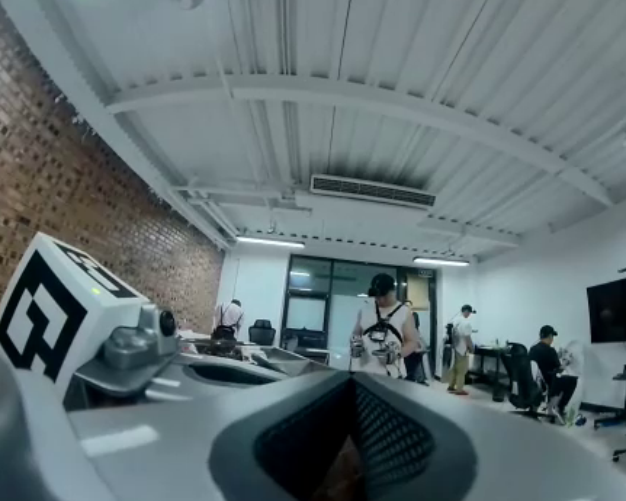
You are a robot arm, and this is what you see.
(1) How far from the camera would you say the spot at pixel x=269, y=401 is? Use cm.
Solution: Roughly 7.4 cm
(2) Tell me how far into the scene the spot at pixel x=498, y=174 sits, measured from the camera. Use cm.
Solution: Roughly 226.5 cm
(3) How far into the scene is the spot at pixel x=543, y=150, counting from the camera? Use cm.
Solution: Roughly 159.6 cm
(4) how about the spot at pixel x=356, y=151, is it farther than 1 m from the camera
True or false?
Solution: True
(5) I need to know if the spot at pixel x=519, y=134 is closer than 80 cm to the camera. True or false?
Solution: False
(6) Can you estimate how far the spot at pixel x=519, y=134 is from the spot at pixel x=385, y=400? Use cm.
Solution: Roughly 301.7 cm
